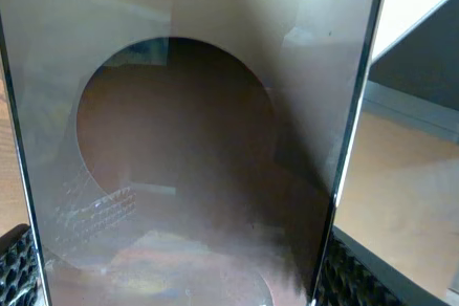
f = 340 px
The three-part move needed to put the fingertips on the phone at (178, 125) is 0.0 centimeters right, 3.6 centimeters up and 0.2 centimeters forward.
